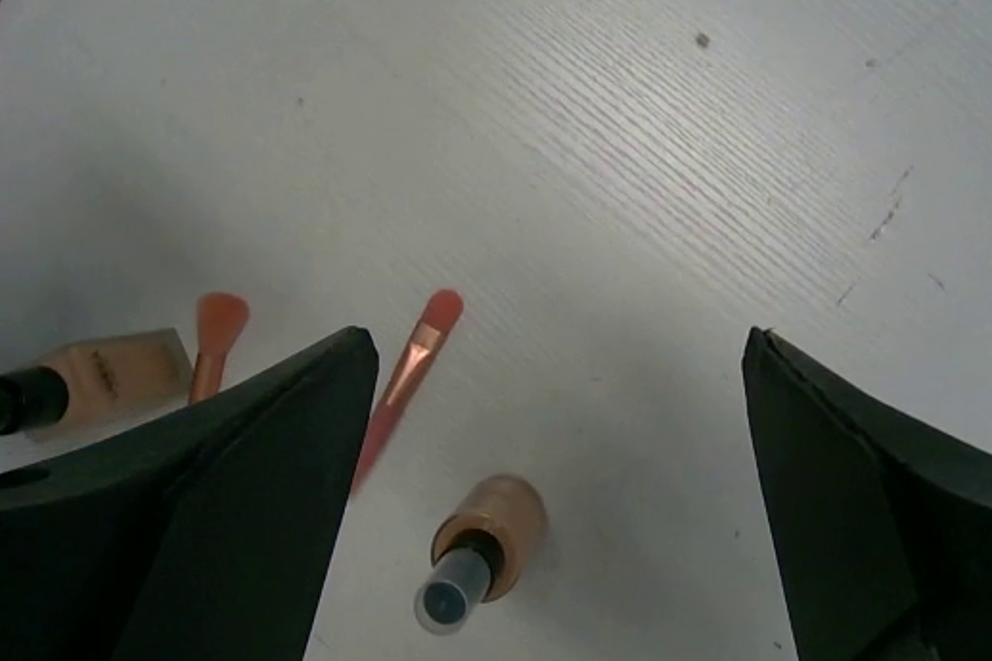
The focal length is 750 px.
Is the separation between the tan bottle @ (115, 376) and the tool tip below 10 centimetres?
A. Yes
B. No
B.
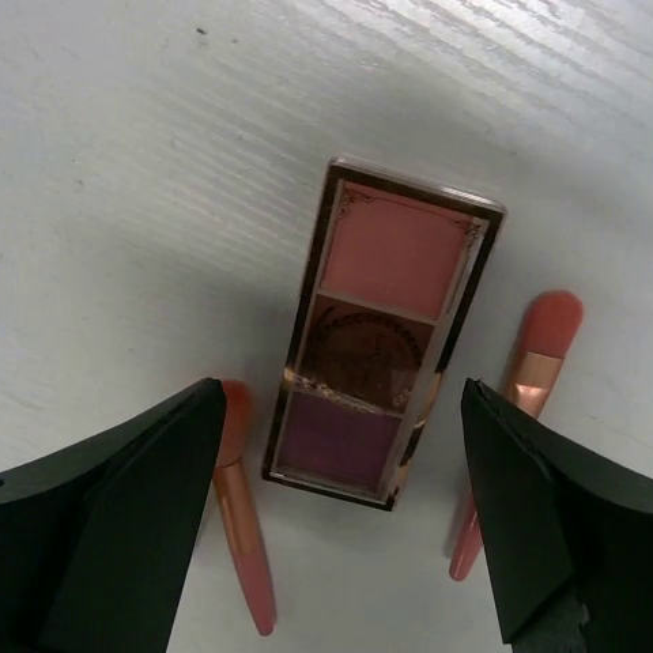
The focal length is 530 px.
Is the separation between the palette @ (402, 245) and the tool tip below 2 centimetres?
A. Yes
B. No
B.
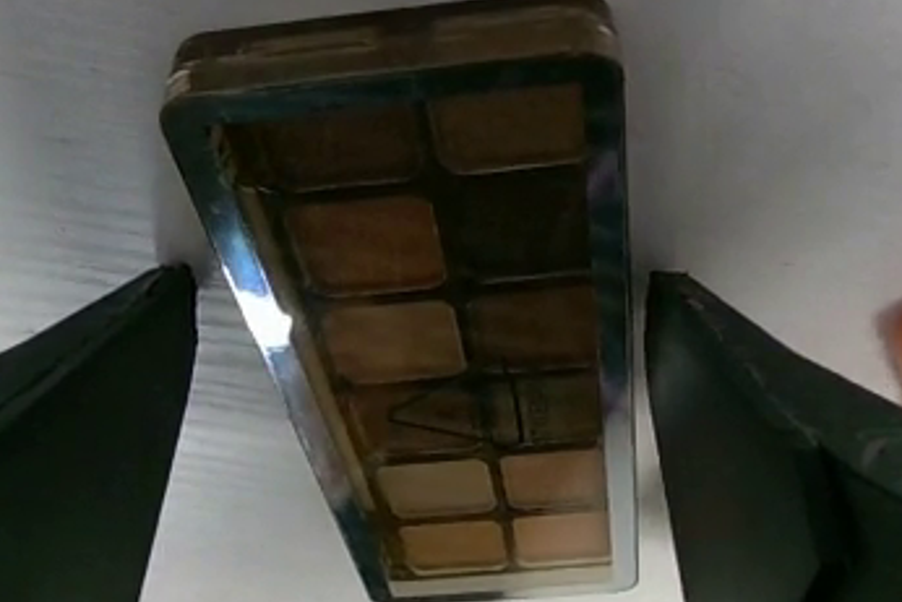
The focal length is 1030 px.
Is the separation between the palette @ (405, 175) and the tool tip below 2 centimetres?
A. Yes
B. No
B.
